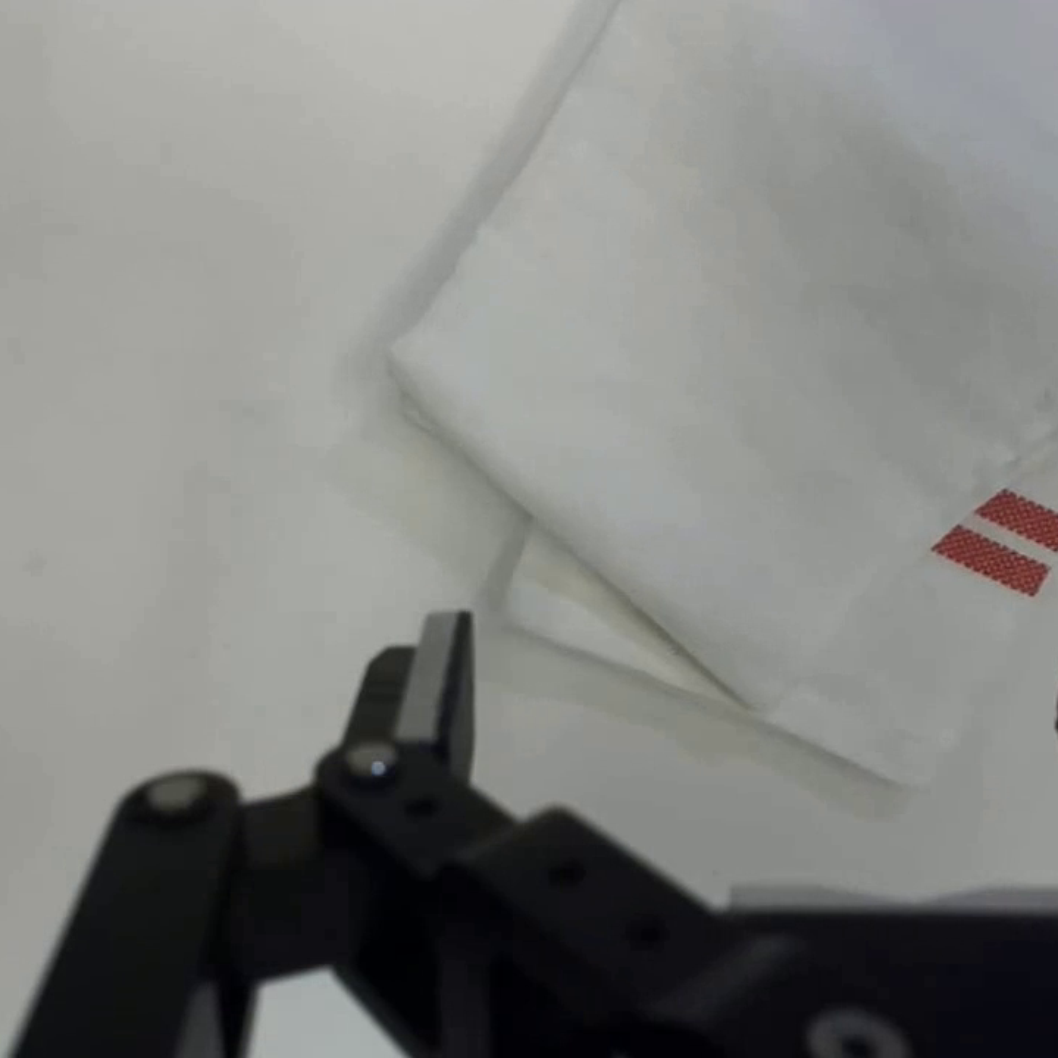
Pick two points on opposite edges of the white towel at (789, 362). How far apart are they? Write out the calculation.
Physical size ≈ 15.5 cm
Edges: (622, 593), (982, 98)
Apparent size = √((982 − 622)² + (593 − 98)²) = 612 px
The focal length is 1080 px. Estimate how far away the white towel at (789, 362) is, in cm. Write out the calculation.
Depth = focal length × physical size ÷ apparent size = 1080 × 15.5 ÷ 612 = 27.4 cm
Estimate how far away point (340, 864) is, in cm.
11.2
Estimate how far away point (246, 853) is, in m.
0.105
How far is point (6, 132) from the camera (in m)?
0.314
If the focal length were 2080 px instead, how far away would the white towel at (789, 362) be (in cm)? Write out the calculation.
Depth = focal length × physical size ÷ apparent size = 2080 × 15.5 ÷ 612 = 52.7 cm
